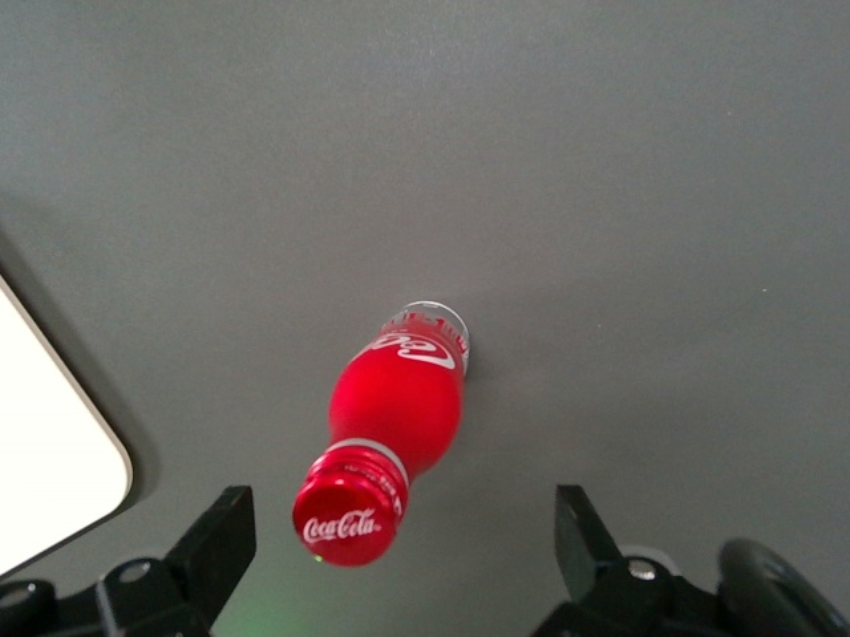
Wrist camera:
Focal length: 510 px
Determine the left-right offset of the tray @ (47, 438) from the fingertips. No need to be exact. Left by 0.25 meters.
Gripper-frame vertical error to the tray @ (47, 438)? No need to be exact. Down by 0.05 meters.
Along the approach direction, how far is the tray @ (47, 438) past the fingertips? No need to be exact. 0.18 meters.
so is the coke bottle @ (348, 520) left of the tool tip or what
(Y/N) Y.
